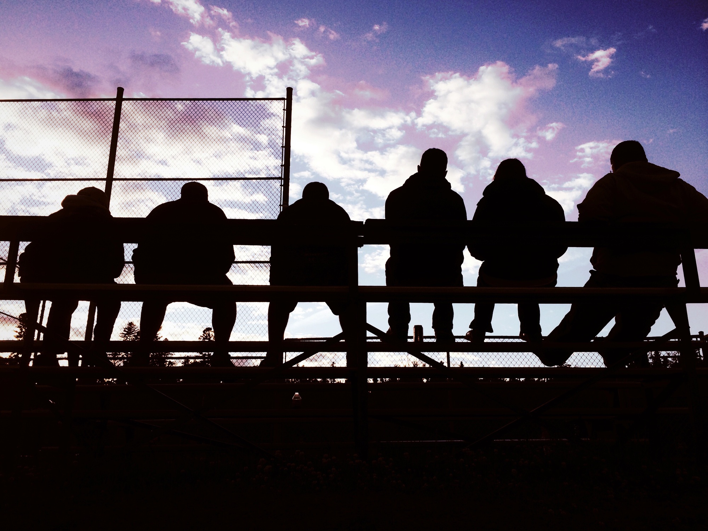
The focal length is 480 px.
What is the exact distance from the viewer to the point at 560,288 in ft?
9.02

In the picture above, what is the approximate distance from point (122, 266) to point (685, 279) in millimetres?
3755

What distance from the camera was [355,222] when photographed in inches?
106

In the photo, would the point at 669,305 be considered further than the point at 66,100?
No

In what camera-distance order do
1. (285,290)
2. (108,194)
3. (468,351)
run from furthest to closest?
1. (108,194)
2. (468,351)
3. (285,290)

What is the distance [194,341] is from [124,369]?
6.10ft

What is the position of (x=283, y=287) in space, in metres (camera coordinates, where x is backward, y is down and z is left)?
(-2.65, 0.12, 0.39)

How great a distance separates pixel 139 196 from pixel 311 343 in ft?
14.0

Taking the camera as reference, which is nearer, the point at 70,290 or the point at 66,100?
the point at 70,290

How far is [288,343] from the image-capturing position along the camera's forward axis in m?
3.60

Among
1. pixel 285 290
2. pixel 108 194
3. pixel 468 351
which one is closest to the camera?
pixel 285 290

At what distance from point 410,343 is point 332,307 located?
82 centimetres

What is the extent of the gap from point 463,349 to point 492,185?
111 centimetres

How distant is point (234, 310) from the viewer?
3.55m

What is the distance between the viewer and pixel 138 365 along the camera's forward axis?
338 centimetres

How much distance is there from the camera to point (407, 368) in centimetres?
316

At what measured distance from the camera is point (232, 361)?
4.25 meters

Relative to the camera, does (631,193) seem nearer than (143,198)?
Yes

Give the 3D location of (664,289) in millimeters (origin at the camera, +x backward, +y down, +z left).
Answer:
(-2801, 139, -1804)

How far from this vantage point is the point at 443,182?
135 inches

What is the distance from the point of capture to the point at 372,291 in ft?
8.86

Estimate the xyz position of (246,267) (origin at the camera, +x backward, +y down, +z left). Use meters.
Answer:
(-6.18, 0.02, 1.37)

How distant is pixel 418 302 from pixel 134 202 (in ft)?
16.4
